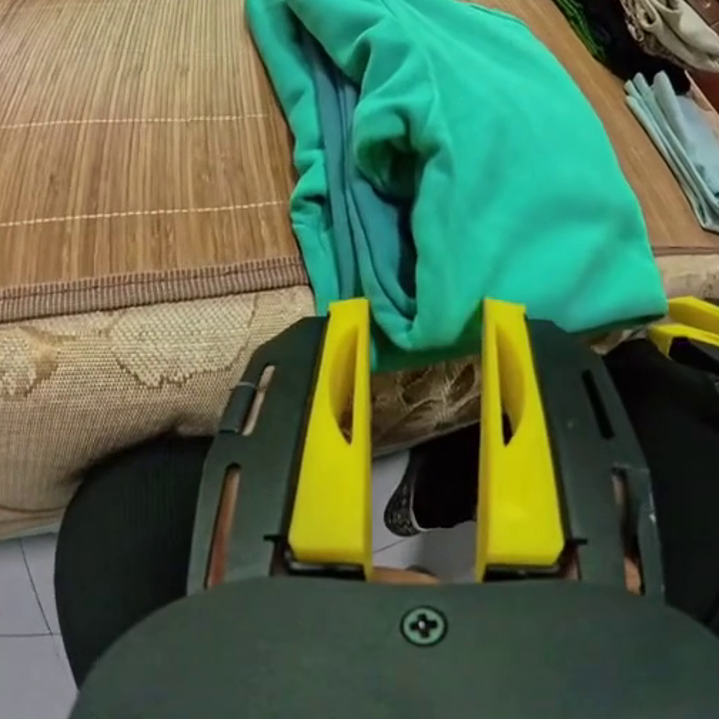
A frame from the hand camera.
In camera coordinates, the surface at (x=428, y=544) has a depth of 77 centimeters.
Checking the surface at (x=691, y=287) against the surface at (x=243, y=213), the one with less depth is the surface at (x=243, y=213).
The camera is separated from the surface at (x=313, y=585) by 6 centimeters.
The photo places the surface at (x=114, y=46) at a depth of 19 centimeters.
